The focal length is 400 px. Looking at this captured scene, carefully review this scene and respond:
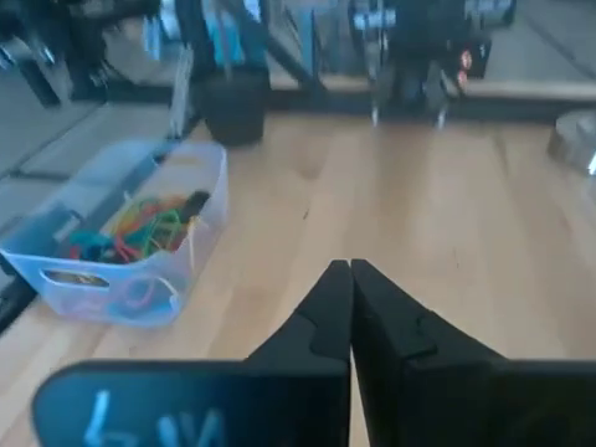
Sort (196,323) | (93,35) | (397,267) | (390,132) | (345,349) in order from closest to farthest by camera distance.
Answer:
(345,349) < (196,323) < (397,267) < (390,132) < (93,35)

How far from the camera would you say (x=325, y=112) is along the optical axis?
0.699 metres

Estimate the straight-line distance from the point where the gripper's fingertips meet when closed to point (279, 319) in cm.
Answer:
25.2

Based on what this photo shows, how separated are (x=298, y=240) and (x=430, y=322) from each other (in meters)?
0.361

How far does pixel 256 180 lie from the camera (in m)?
0.533

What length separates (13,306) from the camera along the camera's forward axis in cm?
37.0

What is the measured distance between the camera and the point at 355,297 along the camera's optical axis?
8.8cm

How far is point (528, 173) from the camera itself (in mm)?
527

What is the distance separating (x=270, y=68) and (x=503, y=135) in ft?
1.280

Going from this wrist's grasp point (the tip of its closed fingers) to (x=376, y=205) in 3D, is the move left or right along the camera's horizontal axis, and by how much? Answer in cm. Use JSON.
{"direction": "right", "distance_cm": 8.1}

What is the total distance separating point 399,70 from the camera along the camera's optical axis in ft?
2.126

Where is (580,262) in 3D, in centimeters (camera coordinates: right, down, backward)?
(28.2, 3.9, -39.2)

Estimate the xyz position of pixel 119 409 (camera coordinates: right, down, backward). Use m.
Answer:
(-0.015, 0.016, -0.035)

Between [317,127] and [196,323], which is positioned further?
[317,127]

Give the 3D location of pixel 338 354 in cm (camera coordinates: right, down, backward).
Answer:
(0.6, 2.0, -6.2)

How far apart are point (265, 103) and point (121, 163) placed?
0.719ft

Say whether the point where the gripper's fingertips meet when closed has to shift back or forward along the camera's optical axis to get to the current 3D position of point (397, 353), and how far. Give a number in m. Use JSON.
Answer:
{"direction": "back", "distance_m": 0.045}

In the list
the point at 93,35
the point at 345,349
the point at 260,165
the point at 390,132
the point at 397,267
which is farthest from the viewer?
the point at 93,35

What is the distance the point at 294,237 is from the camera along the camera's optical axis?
1.436 feet

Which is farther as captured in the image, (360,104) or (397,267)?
(360,104)

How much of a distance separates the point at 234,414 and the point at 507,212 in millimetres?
494

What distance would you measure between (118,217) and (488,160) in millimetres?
489

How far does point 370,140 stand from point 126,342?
437 millimetres

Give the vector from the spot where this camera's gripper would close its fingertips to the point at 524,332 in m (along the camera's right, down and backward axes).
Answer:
(0.177, 0.072, -0.222)

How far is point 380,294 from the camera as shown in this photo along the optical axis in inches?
3.39

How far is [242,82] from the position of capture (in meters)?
0.571

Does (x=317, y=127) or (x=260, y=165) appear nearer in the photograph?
(x=260, y=165)
